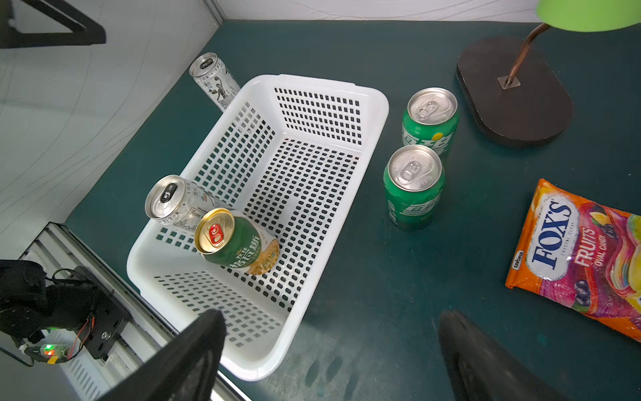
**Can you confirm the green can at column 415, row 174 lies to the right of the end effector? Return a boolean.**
true

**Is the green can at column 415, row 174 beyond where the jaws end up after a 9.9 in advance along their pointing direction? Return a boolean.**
false

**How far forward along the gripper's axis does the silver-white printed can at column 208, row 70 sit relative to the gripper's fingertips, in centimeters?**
37.6 cm

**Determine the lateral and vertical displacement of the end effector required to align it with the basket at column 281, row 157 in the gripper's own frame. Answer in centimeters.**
9.2 cm left / 4.9 cm down

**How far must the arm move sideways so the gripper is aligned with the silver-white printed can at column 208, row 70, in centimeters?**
20.8 cm left

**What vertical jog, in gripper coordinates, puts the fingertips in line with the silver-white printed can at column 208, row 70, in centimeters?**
9.7 cm up

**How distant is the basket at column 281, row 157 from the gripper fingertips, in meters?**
0.388 m

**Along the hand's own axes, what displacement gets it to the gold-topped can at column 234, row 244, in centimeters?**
10.9 cm left / 7.8 cm down / 15.1 cm forward

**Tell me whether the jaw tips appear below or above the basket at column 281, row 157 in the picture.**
below

